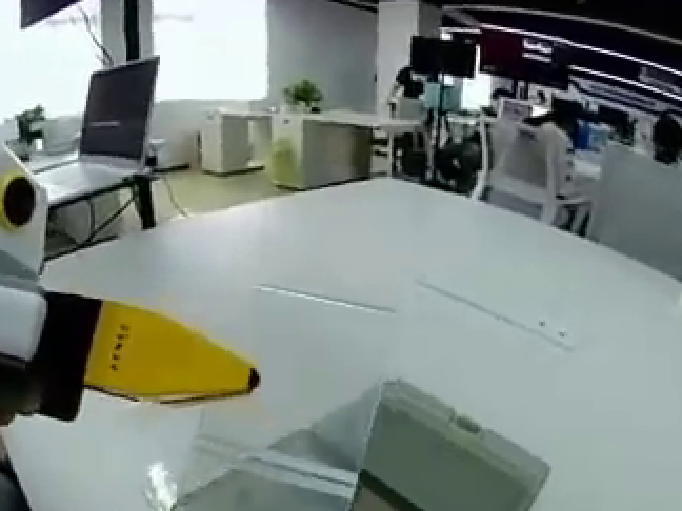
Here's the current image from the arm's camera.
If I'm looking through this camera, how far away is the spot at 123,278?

61.4 centimetres.

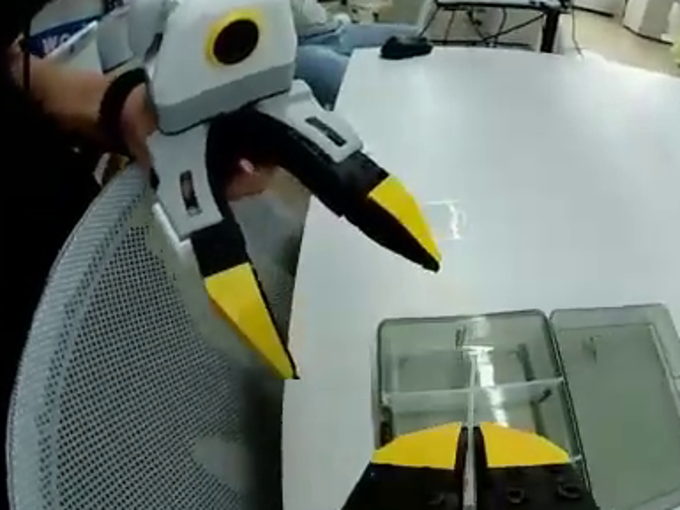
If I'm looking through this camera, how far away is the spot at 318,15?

132.6 centimetres.

